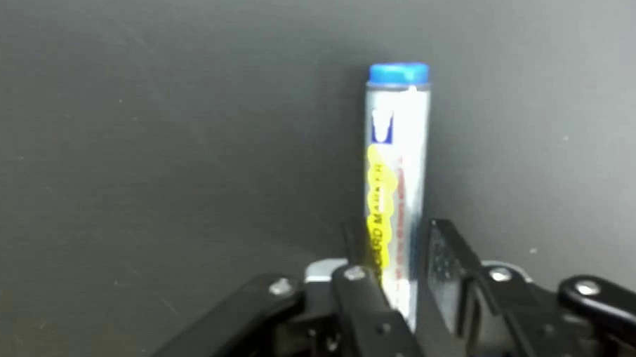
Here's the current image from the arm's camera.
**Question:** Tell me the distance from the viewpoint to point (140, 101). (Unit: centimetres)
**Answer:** 17.5

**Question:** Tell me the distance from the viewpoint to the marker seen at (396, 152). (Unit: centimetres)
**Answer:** 15.2

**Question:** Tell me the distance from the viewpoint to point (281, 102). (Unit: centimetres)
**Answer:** 17.3

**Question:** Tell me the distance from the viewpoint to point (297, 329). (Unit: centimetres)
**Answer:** 11.7

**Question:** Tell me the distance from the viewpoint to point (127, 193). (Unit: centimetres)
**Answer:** 18.4

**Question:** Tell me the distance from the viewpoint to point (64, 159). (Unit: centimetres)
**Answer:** 18.2

